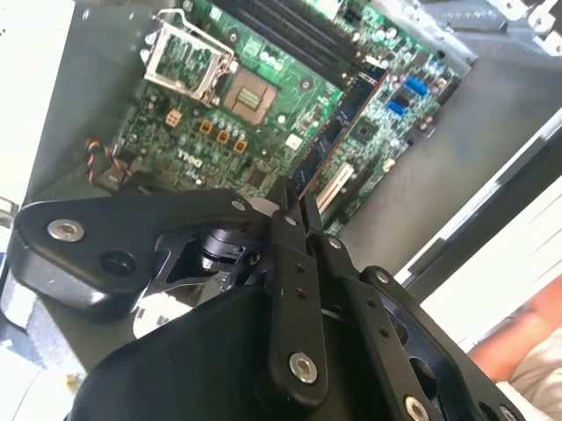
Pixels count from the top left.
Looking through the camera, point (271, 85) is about 12 inches away.
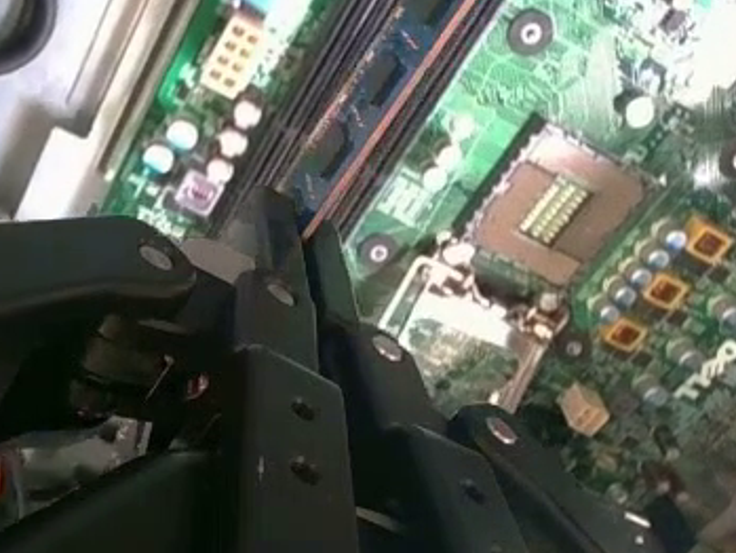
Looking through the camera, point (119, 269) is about 4 inches away.
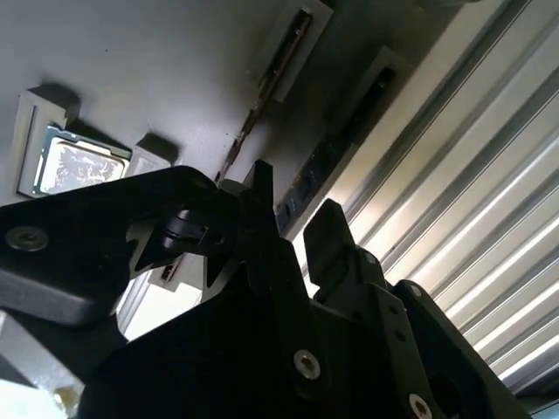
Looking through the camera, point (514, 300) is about 8 inches away.
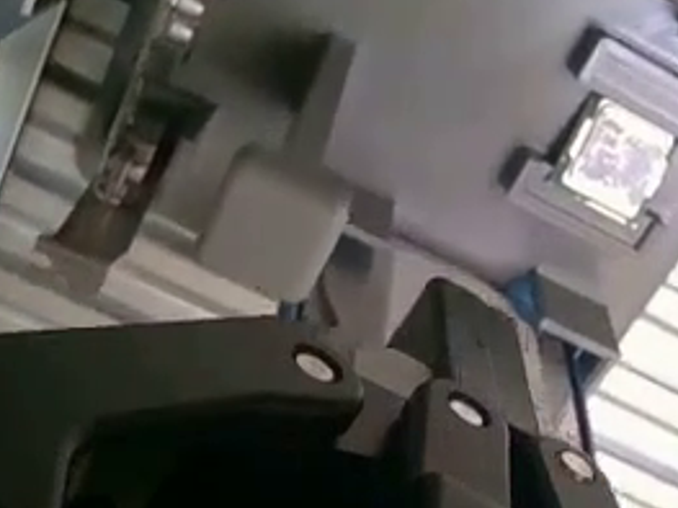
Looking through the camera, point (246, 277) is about 10 inches away.
